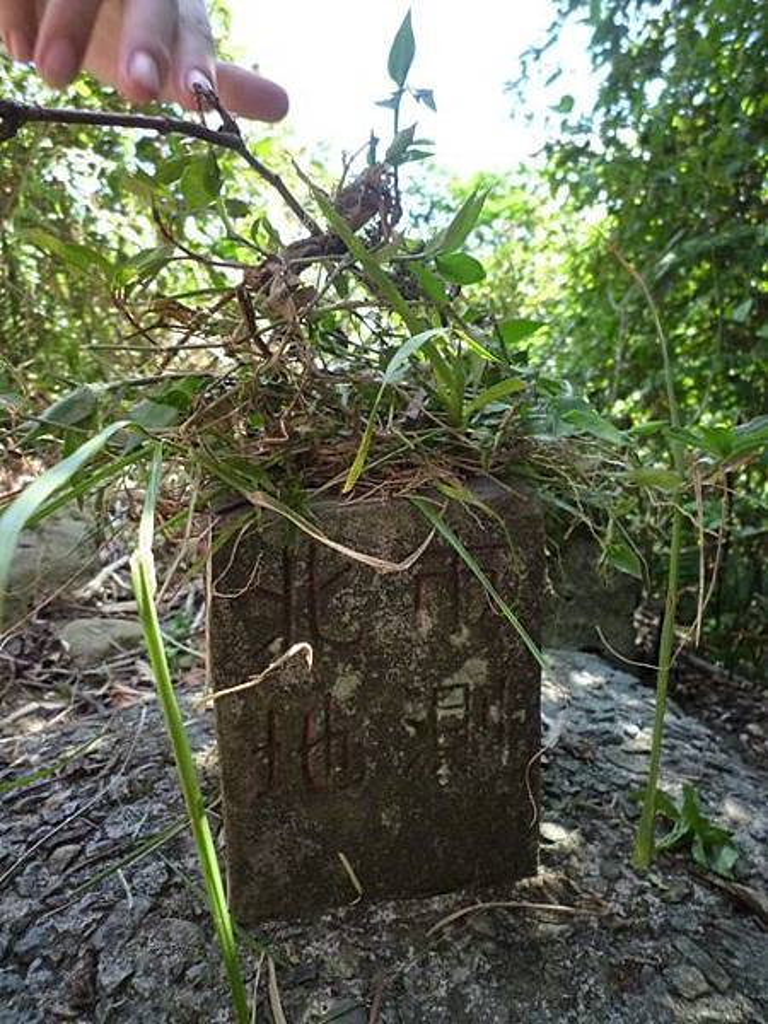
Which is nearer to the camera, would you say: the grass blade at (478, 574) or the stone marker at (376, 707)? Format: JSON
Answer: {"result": "grass blade"}
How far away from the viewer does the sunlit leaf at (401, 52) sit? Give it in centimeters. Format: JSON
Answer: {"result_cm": 44.3}
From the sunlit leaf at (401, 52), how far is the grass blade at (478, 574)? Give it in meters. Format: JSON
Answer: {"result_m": 0.202}
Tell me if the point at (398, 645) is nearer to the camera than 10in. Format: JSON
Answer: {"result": false}
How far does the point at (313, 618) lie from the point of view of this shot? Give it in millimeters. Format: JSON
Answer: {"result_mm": 461}
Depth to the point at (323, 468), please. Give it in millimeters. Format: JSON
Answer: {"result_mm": 466}
